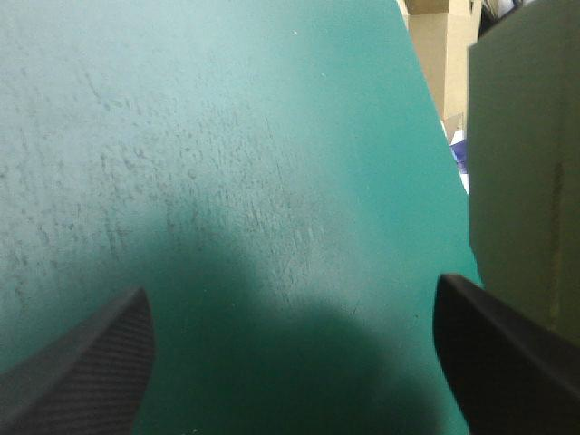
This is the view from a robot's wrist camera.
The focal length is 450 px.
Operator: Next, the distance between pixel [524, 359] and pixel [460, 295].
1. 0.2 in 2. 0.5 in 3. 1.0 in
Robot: 3
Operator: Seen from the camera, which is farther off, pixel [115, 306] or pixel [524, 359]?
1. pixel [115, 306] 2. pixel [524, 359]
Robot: 1
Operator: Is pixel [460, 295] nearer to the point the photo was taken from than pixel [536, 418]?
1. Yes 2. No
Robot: 2
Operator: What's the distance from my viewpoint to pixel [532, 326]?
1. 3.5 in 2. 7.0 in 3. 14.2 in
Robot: 1
